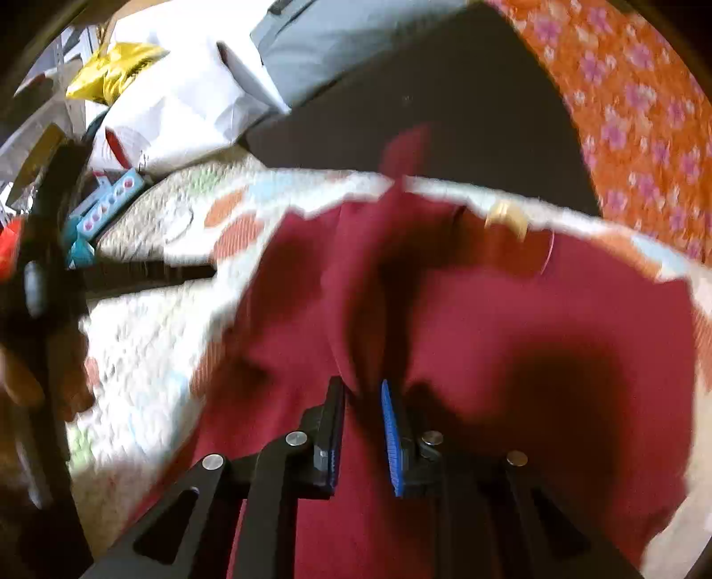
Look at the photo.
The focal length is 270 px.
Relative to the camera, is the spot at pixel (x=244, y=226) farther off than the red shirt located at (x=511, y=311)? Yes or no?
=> Yes.
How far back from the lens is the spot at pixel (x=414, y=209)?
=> About 8.6 in.
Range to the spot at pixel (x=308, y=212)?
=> About 12.0 in.
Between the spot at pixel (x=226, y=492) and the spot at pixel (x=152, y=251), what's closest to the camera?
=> The spot at pixel (x=226, y=492).
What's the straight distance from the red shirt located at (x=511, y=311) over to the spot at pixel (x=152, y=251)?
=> About 20.4 in.
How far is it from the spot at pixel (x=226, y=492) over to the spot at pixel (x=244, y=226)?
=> About 13.4 in.
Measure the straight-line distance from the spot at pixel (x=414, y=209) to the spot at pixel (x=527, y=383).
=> About 6.5 in.
